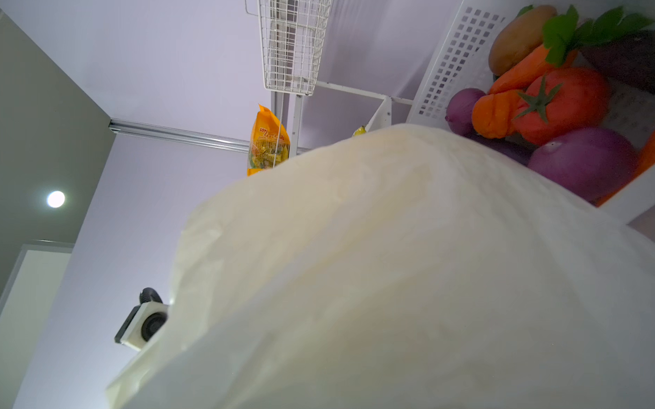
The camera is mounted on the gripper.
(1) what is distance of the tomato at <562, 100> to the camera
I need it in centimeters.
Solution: 24.1 centimeters
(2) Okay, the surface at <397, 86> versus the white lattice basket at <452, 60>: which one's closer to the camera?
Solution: the white lattice basket at <452, 60>
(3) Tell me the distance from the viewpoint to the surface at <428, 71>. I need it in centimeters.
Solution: 42.0 centimeters
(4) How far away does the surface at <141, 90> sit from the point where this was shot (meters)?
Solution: 0.634 meters
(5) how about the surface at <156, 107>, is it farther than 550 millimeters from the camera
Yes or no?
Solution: yes
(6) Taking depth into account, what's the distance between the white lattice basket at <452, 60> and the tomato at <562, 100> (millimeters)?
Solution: 208 millimeters
